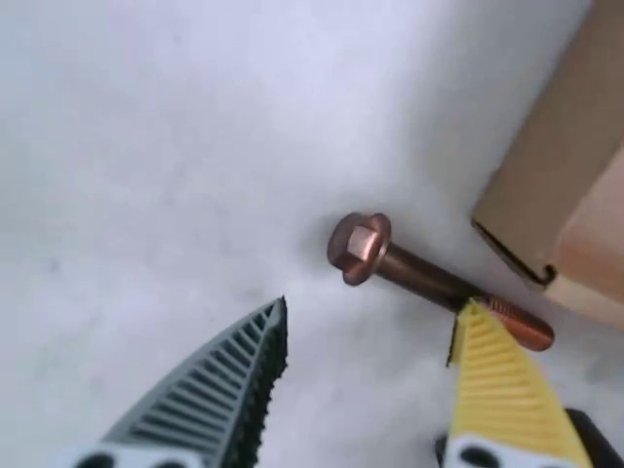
Query: Need depth of the spot at (x=468, y=127) from the camera. No need to be exact.
Result: about 5 in
Query: Hey, which is nearer the camera, the spot at (x=430, y=387) or the spot at (x=58, y=24)?
Result: the spot at (x=58, y=24)
Query: Please give distance of the spot at (x=138, y=340) from the spot at (x=58, y=24). No need to be exact.
Result: about 4 in
Query: How far apart are the spot at (x=468, y=127) and the spot at (x=586, y=91) in real space, point to point? No need to be exact.
Result: about 1 in
Query: Guess how far the spot at (x=249, y=389) is from the lens. No need to be exact.
Result: about 4 in
